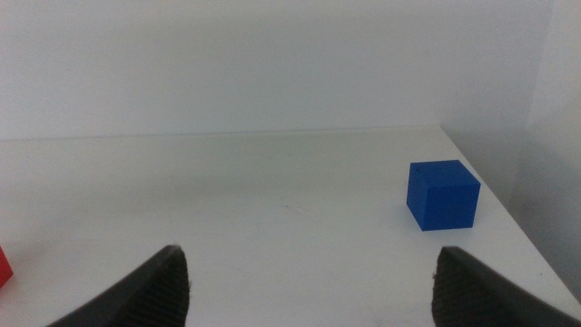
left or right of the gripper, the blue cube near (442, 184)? Right
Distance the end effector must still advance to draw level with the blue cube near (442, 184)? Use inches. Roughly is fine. 10 inches
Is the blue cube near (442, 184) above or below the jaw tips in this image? Above
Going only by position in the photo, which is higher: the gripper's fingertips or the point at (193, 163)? The point at (193, 163)
